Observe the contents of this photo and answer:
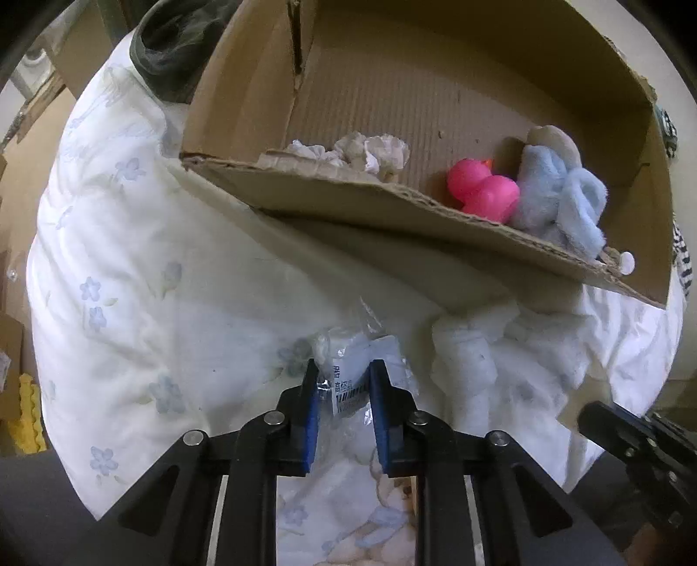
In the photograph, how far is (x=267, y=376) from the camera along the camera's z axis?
117 millimetres

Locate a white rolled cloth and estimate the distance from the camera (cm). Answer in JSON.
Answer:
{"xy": [471, 353], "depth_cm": 11.2}

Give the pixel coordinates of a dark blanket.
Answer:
[174,44]

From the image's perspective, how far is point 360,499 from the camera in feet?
0.380

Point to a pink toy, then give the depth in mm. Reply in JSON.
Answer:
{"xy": [484, 192], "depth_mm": 116}

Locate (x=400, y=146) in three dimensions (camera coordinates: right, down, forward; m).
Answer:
(0.025, -0.069, 0.109)

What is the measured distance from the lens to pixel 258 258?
12.1 cm

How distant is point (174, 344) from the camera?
0.108m

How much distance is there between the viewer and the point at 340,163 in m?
0.110

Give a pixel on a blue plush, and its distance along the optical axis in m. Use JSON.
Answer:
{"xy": [562, 205], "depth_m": 0.110}

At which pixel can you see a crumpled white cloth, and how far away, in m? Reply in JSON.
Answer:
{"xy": [370, 153], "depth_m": 0.109}

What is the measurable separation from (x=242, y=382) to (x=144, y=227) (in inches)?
3.75

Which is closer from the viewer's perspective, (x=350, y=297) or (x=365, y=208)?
(x=365, y=208)

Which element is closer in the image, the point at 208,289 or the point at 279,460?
the point at 279,460

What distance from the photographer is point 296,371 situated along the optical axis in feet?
0.398

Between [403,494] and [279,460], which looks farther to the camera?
[403,494]

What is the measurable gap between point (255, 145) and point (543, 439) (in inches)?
10.06

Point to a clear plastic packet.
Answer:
(349, 353)

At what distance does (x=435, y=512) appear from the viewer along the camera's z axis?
4.3 cm

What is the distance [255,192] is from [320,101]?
104mm

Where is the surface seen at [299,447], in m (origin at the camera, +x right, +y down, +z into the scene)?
(-0.014, 0.045, 0.070)

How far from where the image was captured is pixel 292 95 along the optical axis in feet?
0.399

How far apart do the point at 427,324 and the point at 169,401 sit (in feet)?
0.455
